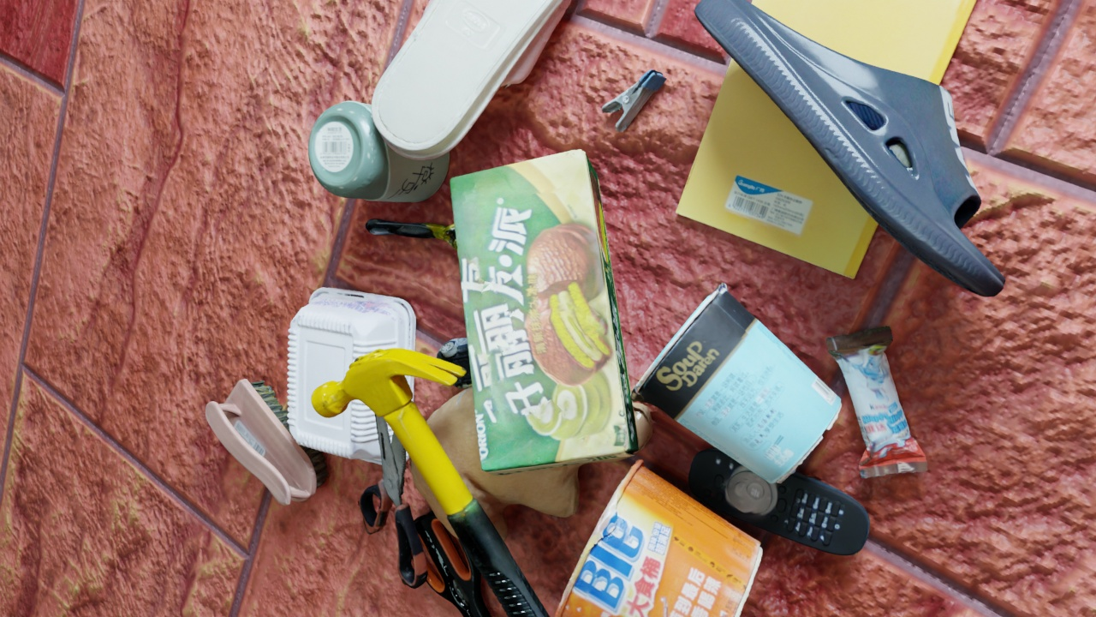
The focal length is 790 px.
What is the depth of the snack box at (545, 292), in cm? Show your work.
Opposite edges: (523, 160), (560, 464)
Actual size ≈ 24.1 cm
Size in the image = √((560 - 523)² + (464 - 160)²) = 306 px
Distance = focal length · actual size / size in the image = 790 · 24.1 / 306 = 62.2 cm
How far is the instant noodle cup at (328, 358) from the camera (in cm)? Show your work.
Opposite edges: (352, 290), (352, 459)
Actual size ≈ 16.9 cm
Size in the image = 459 - 290 = 169 px
Distance = focal length · actual size / size in the image = 790 · 16.9 / 169 = 79.0 cm
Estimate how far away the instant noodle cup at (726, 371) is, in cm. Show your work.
Opposite edges: (673, 335), (812, 451)
Actual size ≈ 13.1 cm
Size in the image = √((812 - 673)² + (451 - 335)²) = 181 px
Distance = focal length · actual size / size in the image = 790 · 13.1 / 181 = 57.2 cm
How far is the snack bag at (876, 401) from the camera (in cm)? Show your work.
Opposite edges: (858, 330), (894, 474)
Actual size ≈ 10.5 cm
Size in the image = √((894 - 858)² + (474 - 330)²) = 148 px
Distance = focal length · actual size / size in the image = 790 · 10.5 / 148 = 56.0 cm
